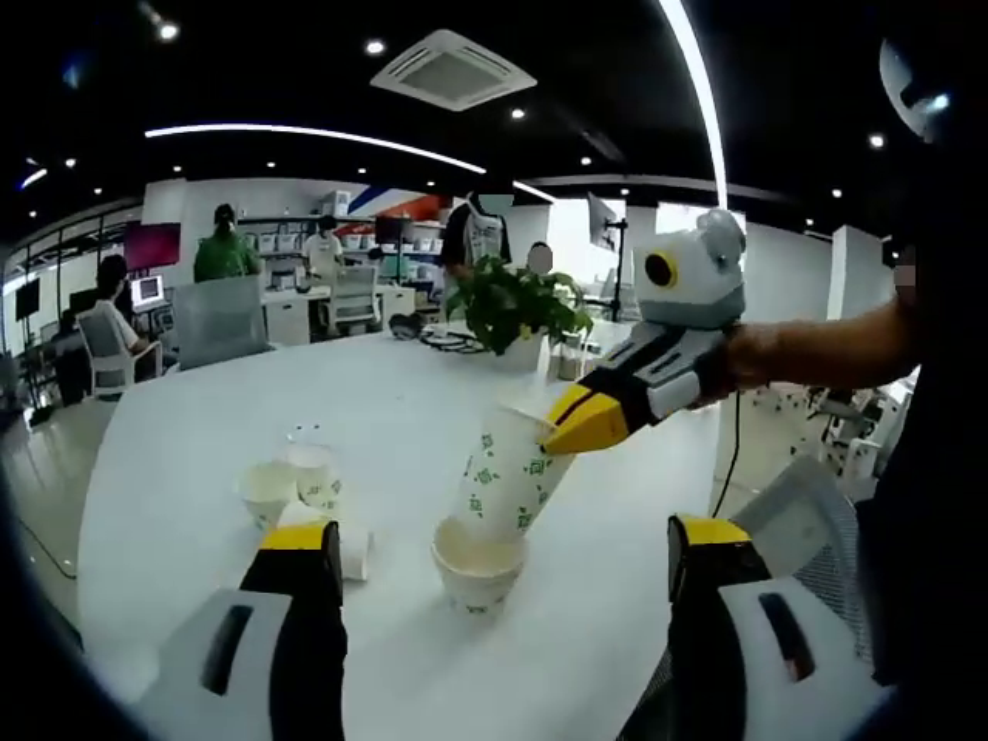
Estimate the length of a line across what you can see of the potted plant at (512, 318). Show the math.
Physical size ~ 26.8 cm
Opposite edges: (486, 348), (552, 274)
Apparent size = sqrt((552 - 486)**2 + (348 - 274)**2) = 99 px
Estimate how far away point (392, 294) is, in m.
3.117
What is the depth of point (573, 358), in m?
0.868
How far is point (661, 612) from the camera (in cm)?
22.5
